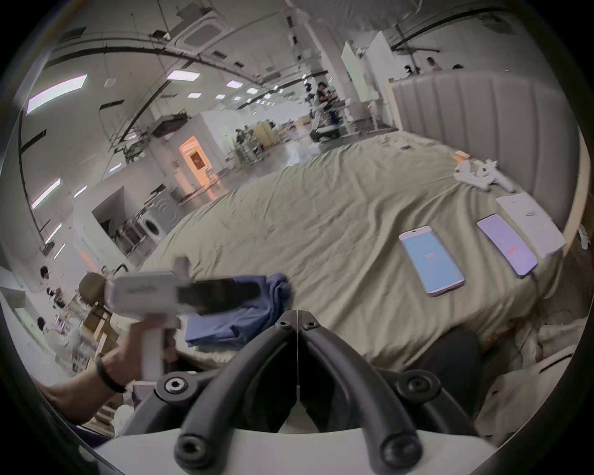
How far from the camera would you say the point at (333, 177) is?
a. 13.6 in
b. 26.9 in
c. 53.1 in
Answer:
b. 26.9 in
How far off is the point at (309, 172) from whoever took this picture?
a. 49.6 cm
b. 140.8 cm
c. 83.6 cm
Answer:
c. 83.6 cm
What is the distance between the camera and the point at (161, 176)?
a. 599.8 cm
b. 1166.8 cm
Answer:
a. 599.8 cm
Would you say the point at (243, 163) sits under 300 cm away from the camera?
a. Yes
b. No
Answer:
b. No
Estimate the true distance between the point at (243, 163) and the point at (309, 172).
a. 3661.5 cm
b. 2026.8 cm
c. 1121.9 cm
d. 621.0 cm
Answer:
d. 621.0 cm
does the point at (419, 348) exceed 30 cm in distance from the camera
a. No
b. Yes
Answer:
a. No
